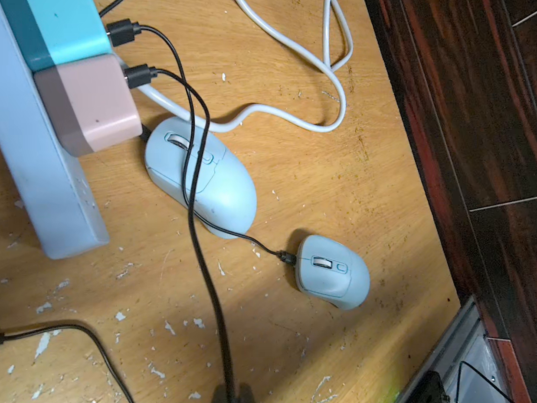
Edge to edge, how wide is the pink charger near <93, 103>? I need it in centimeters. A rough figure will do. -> 4 cm
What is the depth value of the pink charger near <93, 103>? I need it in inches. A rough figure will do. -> 6 in
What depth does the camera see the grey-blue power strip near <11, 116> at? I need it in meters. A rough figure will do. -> 0.15 m
